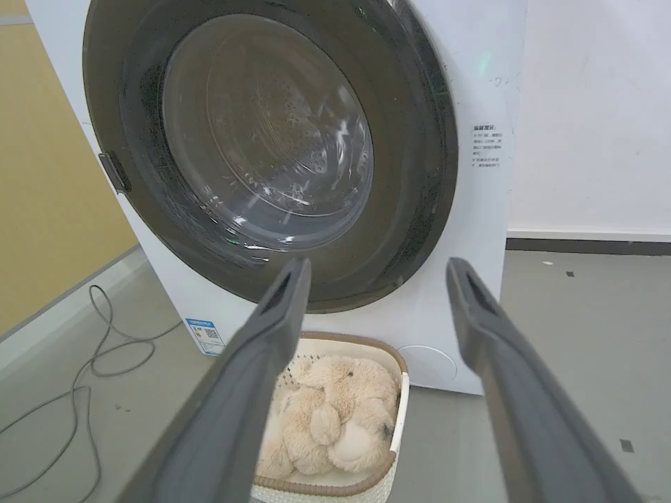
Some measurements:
How far is it from the surface at (574, 201) over to the surface at (540, 61)?
[A] 163.5 centimetres
[B] 76.0 centimetres
[C] 35.3 centimetres
[D] 16.4 centimetres
Answer: [C] 35.3 centimetres
From the camera's point of view, is the surface at (574, 201) more than 200 centimetres away?
[A] No
[B] Yes
Answer: [A] No
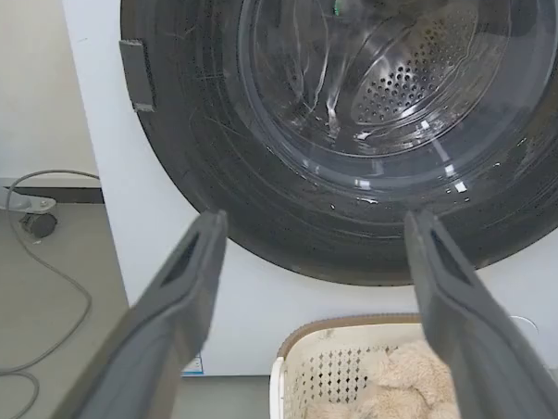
How far is it from the surface at (291, 182) over to the surface at (286, 202)?
[A] 3.4 centimetres
[B] 2.4 centimetres
Answer: [B] 2.4 centimetres
From the camera's point of view, is the surface at (291, 182) more than 30 centimetres away?
[A] Yes
[B] No
Answer: [A] Yes
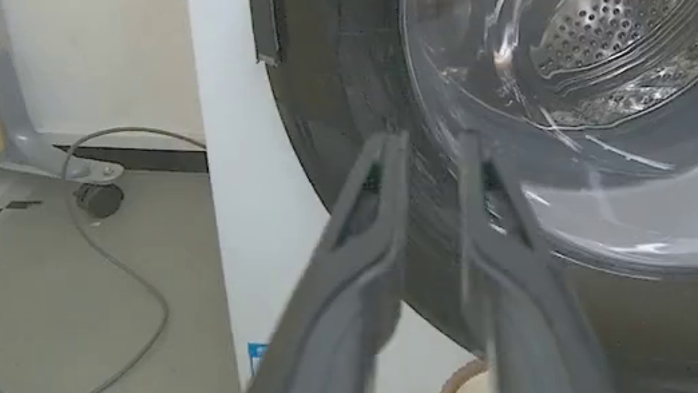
How far is it from the surface at (107, 370) over to the surface at (415, 364)?
[A] 24.9 centimetres
[B] 15.2 centimetres
[C] 9.3 centimetres
[D] 40.9 centimetres
Answer: [D] 40.9 centimetres
From the camera's point of view, is the surface at (256, 102) more than 25 centimetres away?
[A] No
[B] Yes
Answer: [B] Yes
